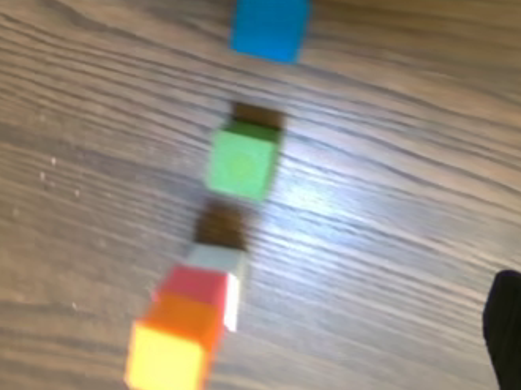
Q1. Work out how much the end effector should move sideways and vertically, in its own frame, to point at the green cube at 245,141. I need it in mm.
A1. To center the green cube at 245,141 on the tool axis, the gripper moves 2 mm right and 29 mm down.

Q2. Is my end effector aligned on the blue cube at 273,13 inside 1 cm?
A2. No

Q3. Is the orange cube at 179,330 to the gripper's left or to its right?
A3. The orange cube at 179,330? left.

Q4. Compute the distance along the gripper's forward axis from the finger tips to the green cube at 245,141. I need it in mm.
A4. Looks like 115 mm.

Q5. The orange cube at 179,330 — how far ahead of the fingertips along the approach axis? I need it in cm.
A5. 5.7 cm.

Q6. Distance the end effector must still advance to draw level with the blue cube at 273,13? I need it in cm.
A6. 13.2 cm forward.

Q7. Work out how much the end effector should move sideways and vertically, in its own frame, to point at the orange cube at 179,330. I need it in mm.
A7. It's 21 mm left and 76 mm down in the gripper's frame.

